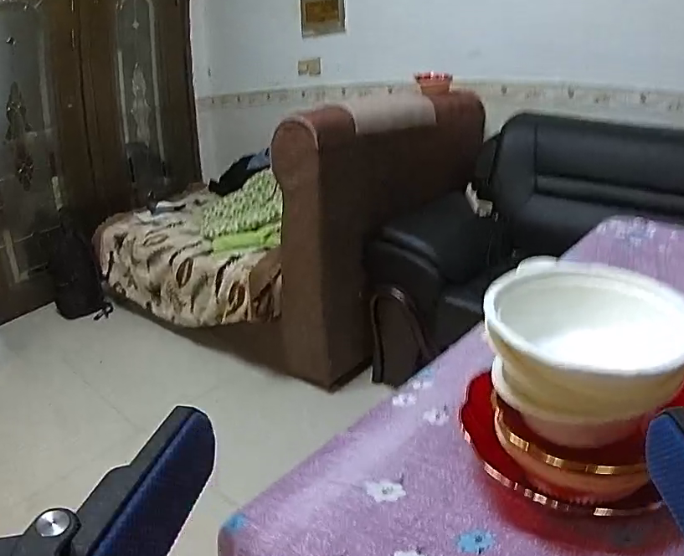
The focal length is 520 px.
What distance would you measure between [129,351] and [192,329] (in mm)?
315

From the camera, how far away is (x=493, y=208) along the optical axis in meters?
1.795

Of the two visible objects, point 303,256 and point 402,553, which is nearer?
point 402,553

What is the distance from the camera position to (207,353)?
2065mm

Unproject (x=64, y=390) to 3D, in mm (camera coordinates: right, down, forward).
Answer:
(-1166, 463, 1885)

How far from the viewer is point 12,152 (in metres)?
2.404

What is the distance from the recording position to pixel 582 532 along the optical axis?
0.283 meters

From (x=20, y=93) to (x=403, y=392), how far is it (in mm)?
2896

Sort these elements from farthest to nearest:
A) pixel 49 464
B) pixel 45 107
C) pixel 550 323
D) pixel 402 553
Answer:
1. pixel 45 107
2. pixel 49 464
3. pixel 550 323
4. pixel 402 553

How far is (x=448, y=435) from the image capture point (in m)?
0.395

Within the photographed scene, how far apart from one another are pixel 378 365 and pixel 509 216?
2.299 ft

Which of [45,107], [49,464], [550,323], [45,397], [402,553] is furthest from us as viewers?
[45,107]

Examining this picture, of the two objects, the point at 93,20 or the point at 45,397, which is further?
the point at 93,20

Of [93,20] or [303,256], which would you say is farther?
[93,20]

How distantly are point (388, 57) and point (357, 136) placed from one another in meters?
1.033

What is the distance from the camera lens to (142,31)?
2.827 metres

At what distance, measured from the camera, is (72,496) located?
1349 millimetres

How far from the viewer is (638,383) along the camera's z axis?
9.75 inches

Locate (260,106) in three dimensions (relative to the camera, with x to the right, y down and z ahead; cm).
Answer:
(-51.0, -101.1, 295.0)

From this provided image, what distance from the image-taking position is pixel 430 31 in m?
2.095

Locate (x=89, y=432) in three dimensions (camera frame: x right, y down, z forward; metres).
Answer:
(-0.928, 0.548, 1.641)

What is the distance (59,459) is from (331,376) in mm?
1023

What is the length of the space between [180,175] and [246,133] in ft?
1.887
